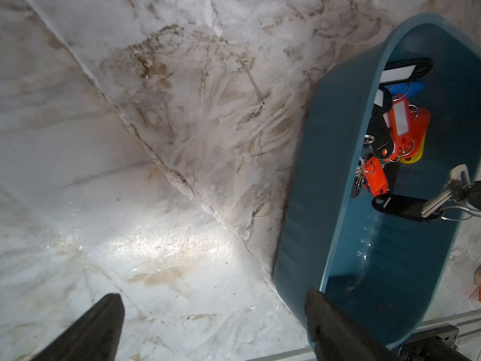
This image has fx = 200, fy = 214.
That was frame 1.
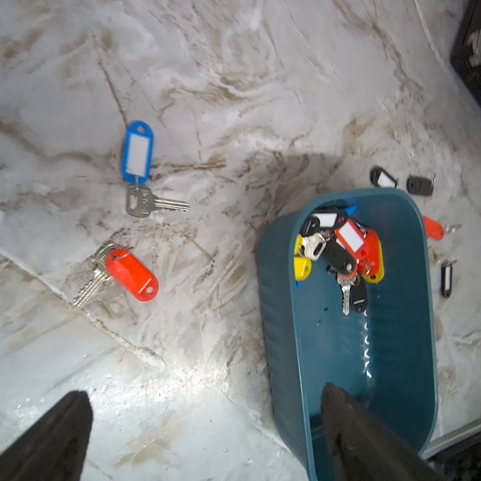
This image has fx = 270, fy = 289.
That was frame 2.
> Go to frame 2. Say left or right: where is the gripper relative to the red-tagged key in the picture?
right
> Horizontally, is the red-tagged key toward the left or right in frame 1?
right
